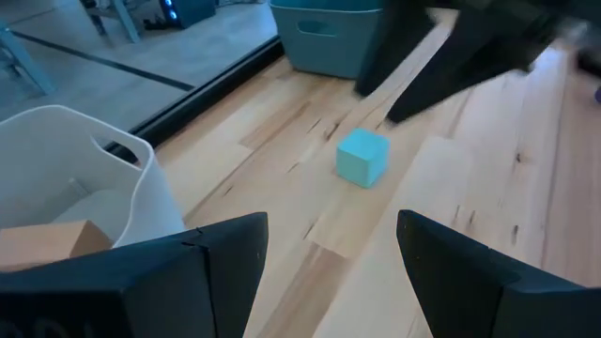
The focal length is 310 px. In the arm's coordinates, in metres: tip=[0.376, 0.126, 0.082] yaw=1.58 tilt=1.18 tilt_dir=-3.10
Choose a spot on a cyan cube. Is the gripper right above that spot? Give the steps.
Cyan cube: pixel (363, 156)
Spot straight below the gripper: (334, 325)
Error right in the image ≈ 0.029 m
Error up in the image ≈ 0.103 m
Image right, in the arm's axes = (cos(yaw), sin(yaw)) = (cos(1.58), sin(1.58)) = (-0.009, 1.000)
Image up, in the arm's axes = (-sin(yaw), cos(yaw)) = (-1.000, -0.009)
Move = error right · image right + error up · image up = 0.029 · (-0.009, 1.000) + 0.103 · (-1.000, -0.009) = (-0.103, 0.028) m
Goal = tip + move = (0.376, 0.126) + (-0.103, 0.028) = (0.273, 0.154) m
Distance to move = √((-0.103)² + 0.028²) = 0.107 m
Lined up (within 0.02 m)? 0.107 ≥ 0.02, so no
